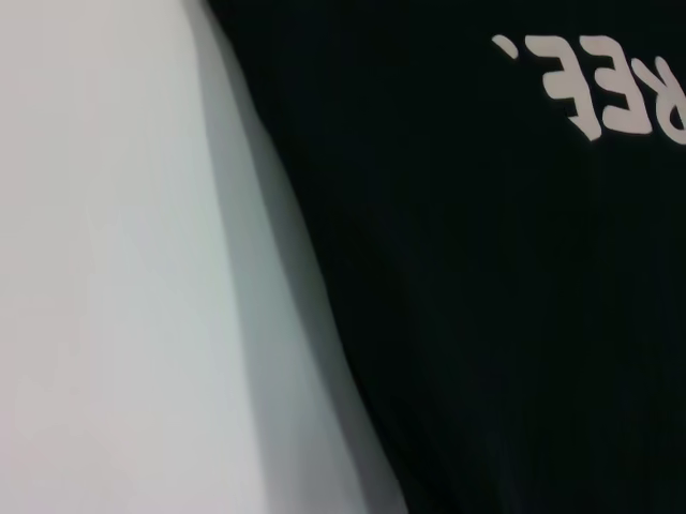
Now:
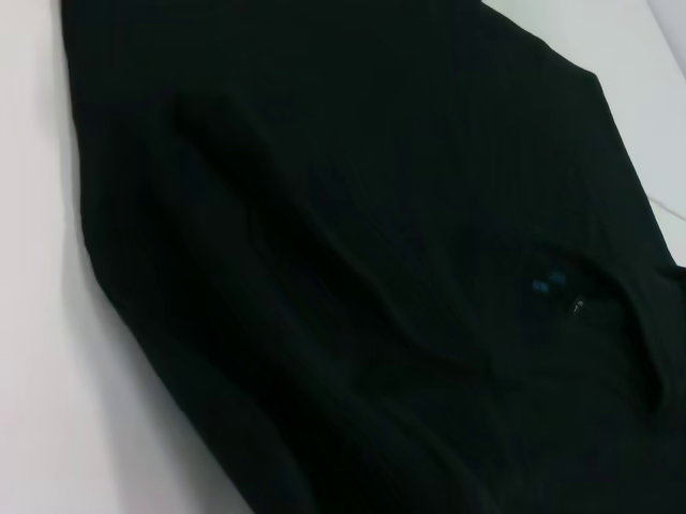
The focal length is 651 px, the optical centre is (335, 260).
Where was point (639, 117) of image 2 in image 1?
out of view
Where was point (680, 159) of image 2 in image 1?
out of view
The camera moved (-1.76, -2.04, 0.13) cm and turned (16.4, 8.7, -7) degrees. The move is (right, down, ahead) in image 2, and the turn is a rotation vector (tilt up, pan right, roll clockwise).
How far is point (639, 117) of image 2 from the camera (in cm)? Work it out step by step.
Same point in image 1: out of view, so can't triangulate
Estimated depth ~ 67.1 cm
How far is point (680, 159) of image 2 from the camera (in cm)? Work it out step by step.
Same point in image 1: out of view, so can't triangulate
Estimated depth ~ 70.2 cm
